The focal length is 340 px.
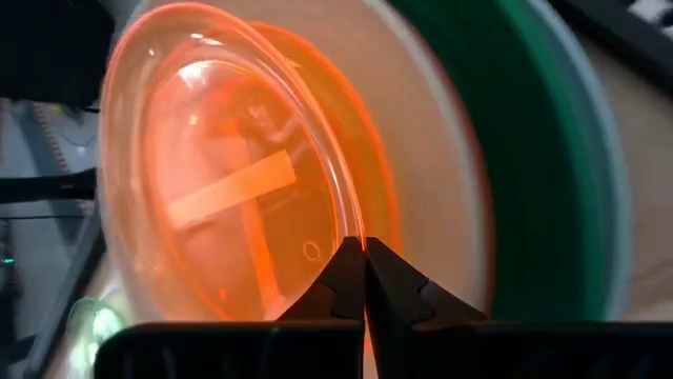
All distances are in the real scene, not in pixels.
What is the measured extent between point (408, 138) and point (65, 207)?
323.2cm

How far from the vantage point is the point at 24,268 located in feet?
10.535

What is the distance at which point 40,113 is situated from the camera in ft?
8.247

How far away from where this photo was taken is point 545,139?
0.384 ft

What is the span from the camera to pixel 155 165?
181mm

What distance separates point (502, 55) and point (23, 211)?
422.3cm

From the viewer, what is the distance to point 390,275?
78 millimetres

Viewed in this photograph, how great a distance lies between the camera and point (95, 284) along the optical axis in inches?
14.57

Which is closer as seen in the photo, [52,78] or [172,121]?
[172,121]

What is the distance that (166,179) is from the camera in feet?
0.586

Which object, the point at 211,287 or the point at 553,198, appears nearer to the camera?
the point at 553,198

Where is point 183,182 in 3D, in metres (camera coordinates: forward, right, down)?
(0.173, -0.077, -0.004)

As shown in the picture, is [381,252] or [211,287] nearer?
[381,252]

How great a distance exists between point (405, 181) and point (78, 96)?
7.840ft

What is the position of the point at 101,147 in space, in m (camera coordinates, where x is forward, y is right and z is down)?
(0.185, -0.128, -0.024)

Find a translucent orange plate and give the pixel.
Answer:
[243,190]

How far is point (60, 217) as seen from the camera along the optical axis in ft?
8.784

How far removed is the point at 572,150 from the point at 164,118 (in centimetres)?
17.7
